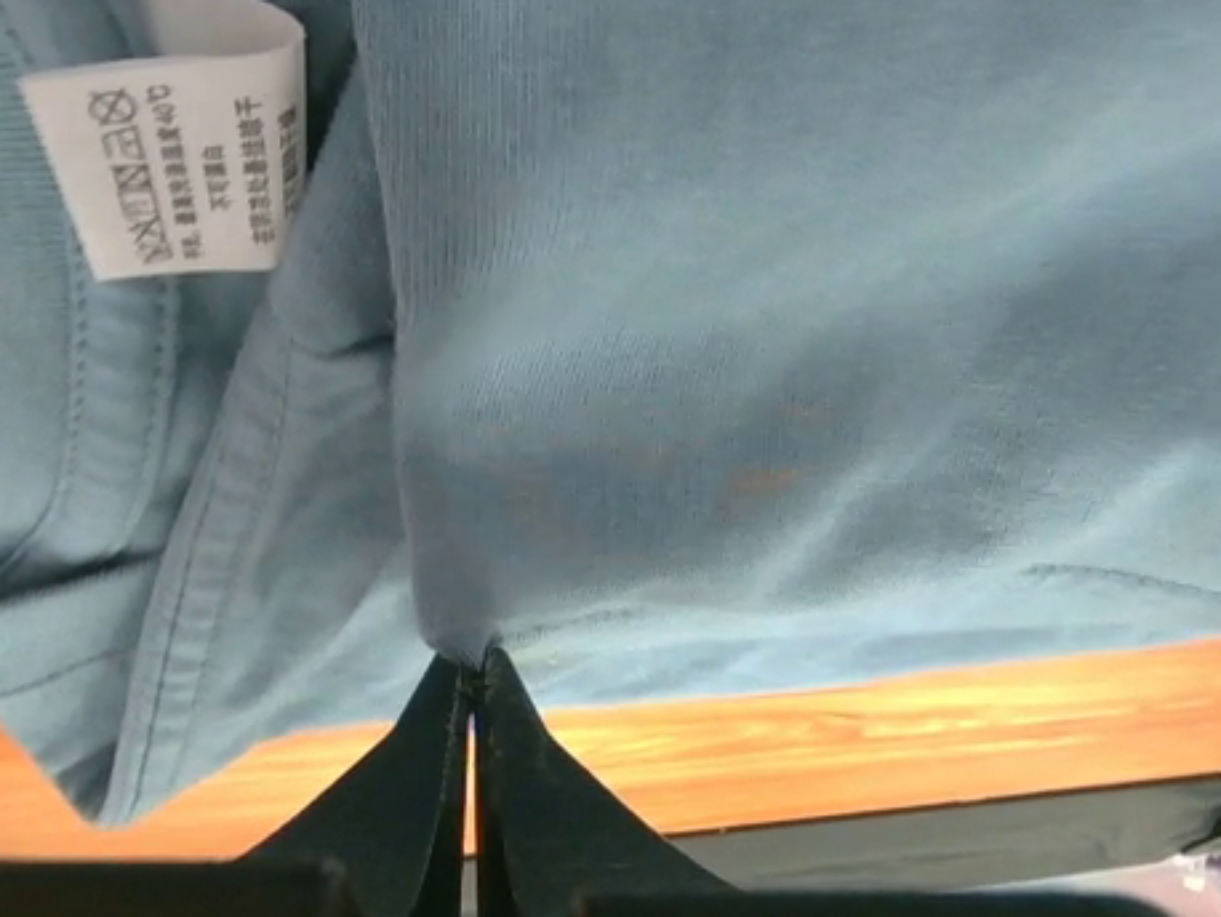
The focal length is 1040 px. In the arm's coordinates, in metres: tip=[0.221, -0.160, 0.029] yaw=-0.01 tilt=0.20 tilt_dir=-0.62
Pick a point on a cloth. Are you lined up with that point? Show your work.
Cloth: pixel (790, 294)
Where the gripper would land: (459, 604)
Error right in the picture ≈ 0.034 m
Error up in the picture ≈ 0.060 m
Picture right, in the arm's axes = (cos(yaw), sin(yaw)) = (cos(-0.01), sin(-0.01)) = (1.000, -0.010)
Picture up, in the arm's axes = (-sin(yaw), cos(yaw)) = (0.010, 1.000)
Move = error right × picture right + error up × picture up = 0.034 × (1.000, -0.010) + 0.060 × (0.010, 1.000) = (0.035, 0.060) m
Target = tip + move = (0.221, -0.160) + (0.035, 0.060) = (0.256, -0.100) m
Length of the move = √(0.035² + 0.060²) = 0.069 m
Lined up (within 0.02 m)? 0.069 ≥ 0.02, so no
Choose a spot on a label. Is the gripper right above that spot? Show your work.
Label: pixel (174, 147)
Where the gripper would land: (459, 604)
Error right in the picture ≈ -0.022 m
Error up in the picture ≈ 0.085 m
Picture right, in the arm's axes = (cos(yaw), sin(yaw)) = (cos(-0.01), sin(-0.01)) = (1.000, -0.010)
Picture up, in the arm's axes = (-sin(yaw), cos(yaw)) = (0.010, 1.000)
Move = error right × picture right + error up × picture up = -0.022 × (1.000, -0.010) + 0.085 × (0.010, 1.000) = (-0.021, 0.085) m
Target = tip + move = (0.221, -0.160) + (-0.021, 0.085) = (0.200, -0.075) m
Length of the move = √((-0.021)² + 0.085²) = 0.088 m
Lined up (within 0.02 m)? 0.088 ≥ 0.02, so no
